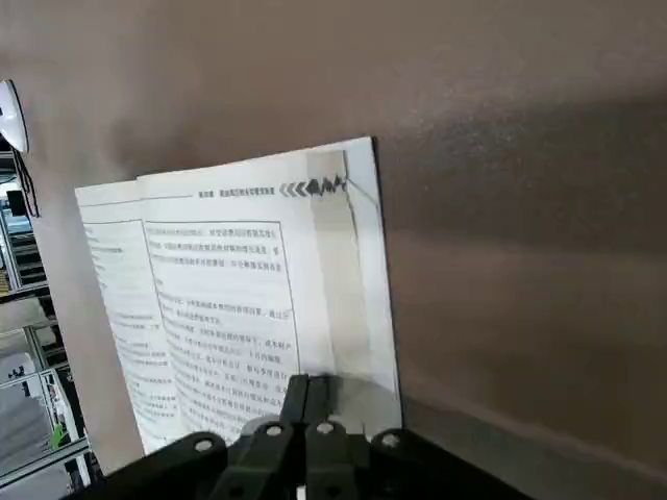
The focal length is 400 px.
* **more distant: point (324, 21) or the book at pixel (240, 281):** The book at pixel (240, 281).
* **distance camera to point (89, 201):** 27 cm.
* **far object point (140, 245) vs point (486, 32):** Point (140, 245).
* **point (474, 72) distance from lens:** 9 cm.
* **farther from lens, point (557, 188) or point (215, 269):** Point (215, 269).
